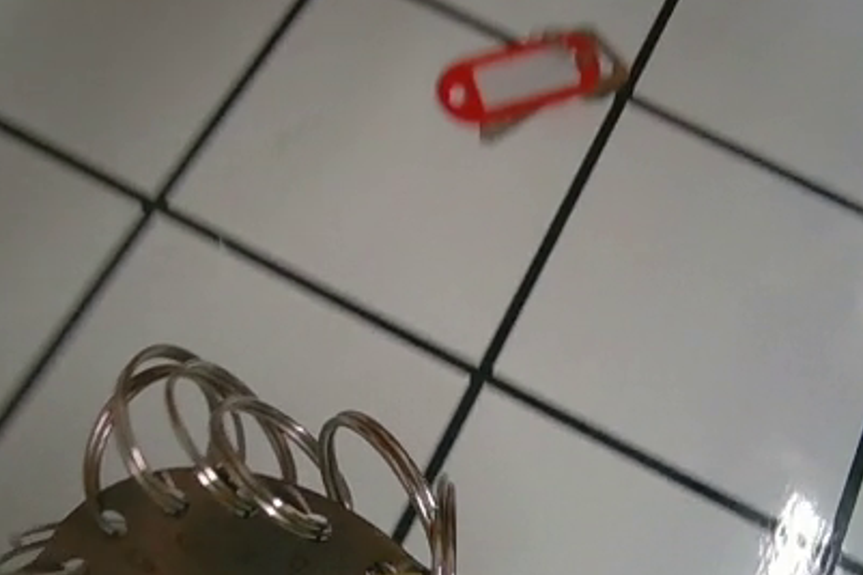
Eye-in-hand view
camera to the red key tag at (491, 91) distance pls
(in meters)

Depth: 0.251 m.

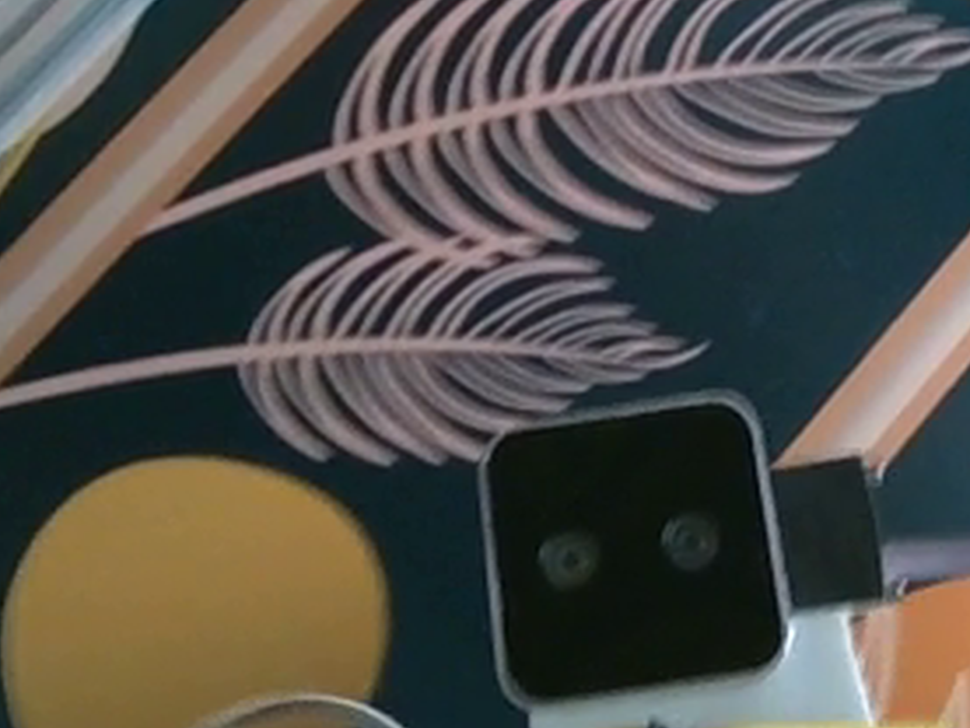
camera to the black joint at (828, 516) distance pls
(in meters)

Depth: 0.210 m.

